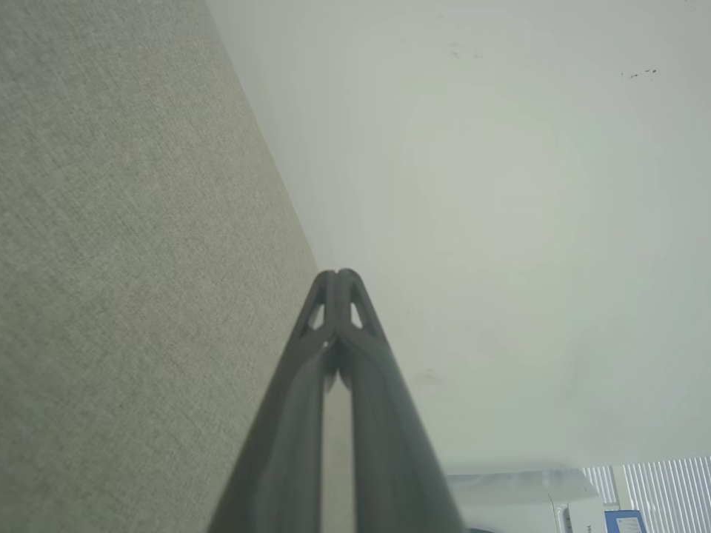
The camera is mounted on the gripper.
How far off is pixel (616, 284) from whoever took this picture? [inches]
27.9 in.

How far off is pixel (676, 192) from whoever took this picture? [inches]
23.2 in.

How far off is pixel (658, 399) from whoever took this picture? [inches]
34.9 in.

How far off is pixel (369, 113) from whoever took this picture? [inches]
22.1 in.

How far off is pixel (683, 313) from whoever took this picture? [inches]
28.8 in.

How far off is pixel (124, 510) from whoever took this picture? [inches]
6.6 in.

